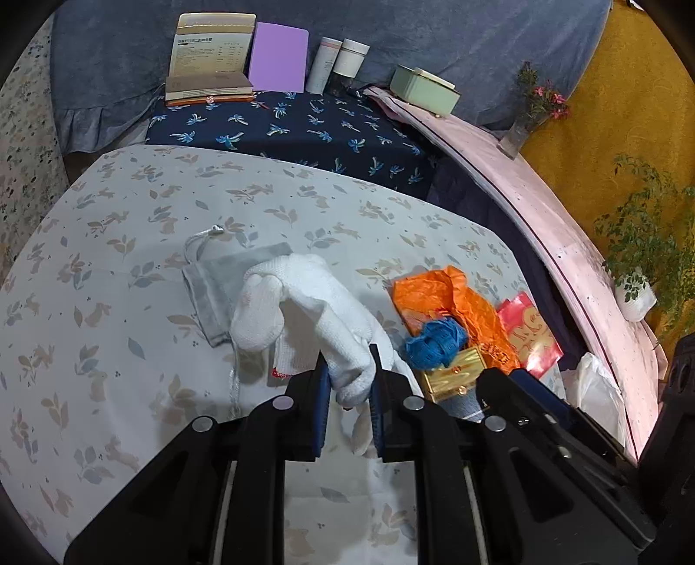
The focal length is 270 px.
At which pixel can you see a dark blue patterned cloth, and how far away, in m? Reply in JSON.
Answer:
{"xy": [303, 130], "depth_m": 0.437}

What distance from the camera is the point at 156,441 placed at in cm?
10.2

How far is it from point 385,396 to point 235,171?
279 millimetres

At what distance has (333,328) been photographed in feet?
0.32

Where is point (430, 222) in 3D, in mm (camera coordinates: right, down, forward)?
(103, -75, 320)

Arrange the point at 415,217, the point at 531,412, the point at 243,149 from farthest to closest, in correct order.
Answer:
1. the point at 243,149
2. the point at 415,217
3. the point at 531,412

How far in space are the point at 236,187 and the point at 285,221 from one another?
2.79 inches

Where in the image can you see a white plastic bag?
(597,391)

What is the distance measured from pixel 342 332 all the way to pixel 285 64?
2.406 feet

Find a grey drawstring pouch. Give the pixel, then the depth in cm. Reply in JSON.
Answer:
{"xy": [213, 283], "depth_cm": 15.8}

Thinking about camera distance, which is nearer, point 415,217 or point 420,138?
point 415,217

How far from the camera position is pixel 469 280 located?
0.28m

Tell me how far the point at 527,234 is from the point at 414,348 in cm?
39.2

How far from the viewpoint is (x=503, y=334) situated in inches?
8.27

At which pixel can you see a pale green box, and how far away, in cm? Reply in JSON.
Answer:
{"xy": [424, 91], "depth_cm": 58.5}

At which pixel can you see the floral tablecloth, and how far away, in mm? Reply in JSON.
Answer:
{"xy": [130, 225], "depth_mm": 177}

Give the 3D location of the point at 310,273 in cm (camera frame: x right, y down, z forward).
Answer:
(-1.6, -0.4, 11.3)

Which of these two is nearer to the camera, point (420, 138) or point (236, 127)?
point (236, 127)

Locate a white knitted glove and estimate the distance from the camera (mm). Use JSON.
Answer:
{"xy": [303, 304], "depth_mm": 99}

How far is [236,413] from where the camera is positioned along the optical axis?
0.13 meters

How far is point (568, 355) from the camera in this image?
43.1 centimetres

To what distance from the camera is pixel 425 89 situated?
58.2 cm

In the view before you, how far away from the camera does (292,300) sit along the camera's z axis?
0.328 feet
